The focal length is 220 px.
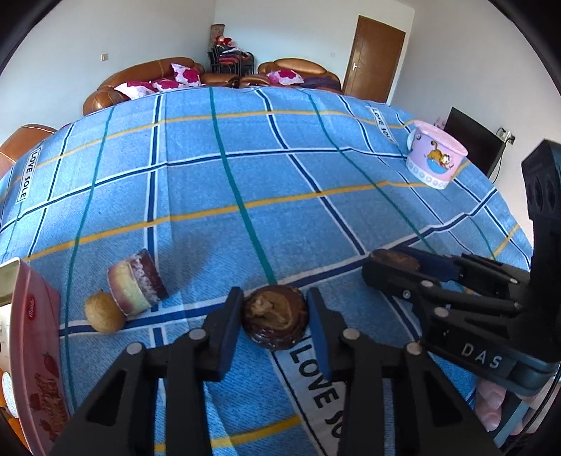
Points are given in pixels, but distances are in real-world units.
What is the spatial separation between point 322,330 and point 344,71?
4333 mm

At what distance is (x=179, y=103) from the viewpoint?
0.234m

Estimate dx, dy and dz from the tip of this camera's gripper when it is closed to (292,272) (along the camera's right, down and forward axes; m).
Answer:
(0.012, -0.013, 0.014)

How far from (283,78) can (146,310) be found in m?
3.391

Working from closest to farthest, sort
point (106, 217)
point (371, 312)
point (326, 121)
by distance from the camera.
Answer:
1. point (371, 312)
2. point (106, 217)
3. point (326, 121)

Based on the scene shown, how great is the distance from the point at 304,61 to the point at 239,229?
3942mm

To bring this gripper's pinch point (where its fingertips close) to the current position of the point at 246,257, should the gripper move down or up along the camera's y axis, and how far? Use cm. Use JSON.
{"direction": "up", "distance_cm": 2.2}

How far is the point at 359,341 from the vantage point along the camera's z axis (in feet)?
0.236

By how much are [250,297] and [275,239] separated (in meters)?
0.061

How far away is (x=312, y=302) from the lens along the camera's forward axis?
105 mm

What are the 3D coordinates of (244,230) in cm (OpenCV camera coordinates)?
(-2.3, -0.7, 16.2)

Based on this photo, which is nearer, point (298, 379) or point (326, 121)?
point (298, 379)

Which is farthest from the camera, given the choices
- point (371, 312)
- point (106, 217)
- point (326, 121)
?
point (326, 121)

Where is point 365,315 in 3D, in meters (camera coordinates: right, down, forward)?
(0.060, 0.050, 0.127)

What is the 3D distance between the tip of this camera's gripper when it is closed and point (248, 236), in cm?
5.1

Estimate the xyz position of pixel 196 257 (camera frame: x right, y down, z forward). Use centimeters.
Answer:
(-5.4, 1.2, 14.2)

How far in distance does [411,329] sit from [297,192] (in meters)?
0.155

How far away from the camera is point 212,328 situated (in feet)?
0.274

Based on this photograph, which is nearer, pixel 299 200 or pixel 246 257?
pixel 246 257

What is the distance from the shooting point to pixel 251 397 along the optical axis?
89 mm

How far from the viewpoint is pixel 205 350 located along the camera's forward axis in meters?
0.072

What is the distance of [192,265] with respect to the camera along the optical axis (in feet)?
0.451

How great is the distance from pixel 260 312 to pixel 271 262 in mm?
50

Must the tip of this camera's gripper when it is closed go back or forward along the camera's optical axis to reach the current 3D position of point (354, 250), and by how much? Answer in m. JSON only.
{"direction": "forward", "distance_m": 0.031}

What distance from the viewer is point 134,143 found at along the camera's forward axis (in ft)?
0.657

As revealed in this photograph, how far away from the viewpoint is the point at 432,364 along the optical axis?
0.169 ft

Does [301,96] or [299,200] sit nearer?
[299,200]
